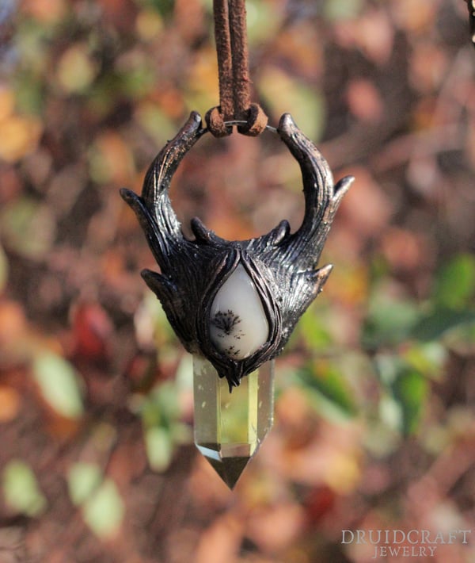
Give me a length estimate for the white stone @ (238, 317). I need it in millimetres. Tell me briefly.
Estimated 18 millimetres.
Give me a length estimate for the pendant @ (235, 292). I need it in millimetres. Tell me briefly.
Estimated 74 millimetres.
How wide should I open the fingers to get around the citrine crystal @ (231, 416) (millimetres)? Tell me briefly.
The citrine crystal @ (231, 416): about 16 millimetres.
